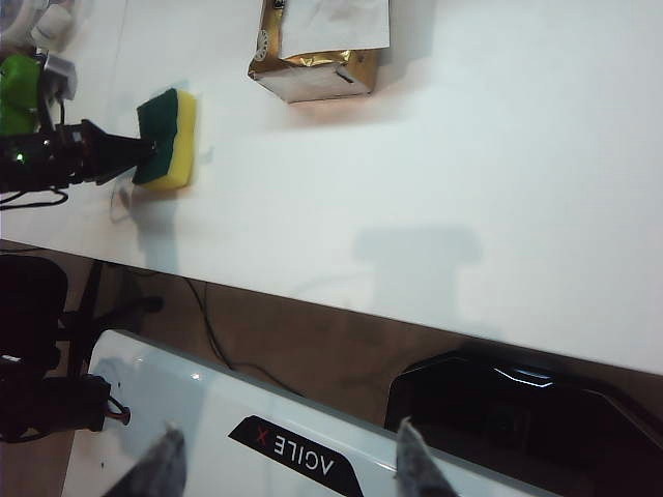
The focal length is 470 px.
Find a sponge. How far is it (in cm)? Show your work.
Pixel: (167, 118)
Edge pixels: (161, 190), (168, 90)
Apparent size = √((168 − 161)² + (190 − 90)²) = 100 px
Physical size ≈ 11.0 cm
Depth = focal length × physical size ÷ apparent size = 470 × 11.0 ÷ 100 = 51.7 cm
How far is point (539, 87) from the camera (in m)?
0.30
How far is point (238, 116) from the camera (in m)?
0.49
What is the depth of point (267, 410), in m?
0.41
